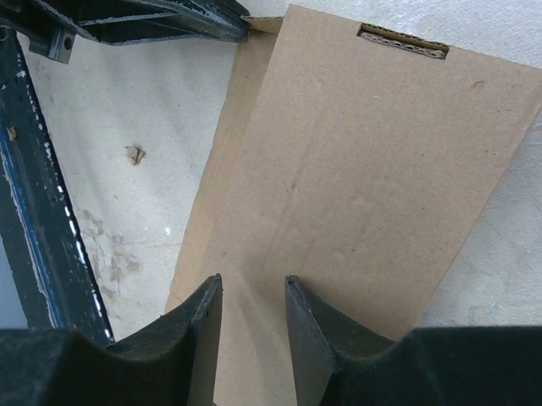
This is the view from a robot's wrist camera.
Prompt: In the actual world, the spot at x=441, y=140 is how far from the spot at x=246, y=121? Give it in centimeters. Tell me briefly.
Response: The spot at x=441, y=140 and the spot at x=246, y=121 sit about 11.8 centimeters from each other.

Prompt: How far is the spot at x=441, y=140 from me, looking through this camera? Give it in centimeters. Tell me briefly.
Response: The spot at x=441, y=140 sits 11.6 centimeters from the camera.

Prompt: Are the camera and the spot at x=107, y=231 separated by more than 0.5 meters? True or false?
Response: False.

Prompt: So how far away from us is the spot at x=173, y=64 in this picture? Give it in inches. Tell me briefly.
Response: The z-distance from the camera to the spot at x=173, y=64 is 9.2 inches.

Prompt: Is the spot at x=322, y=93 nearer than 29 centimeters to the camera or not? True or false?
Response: True.

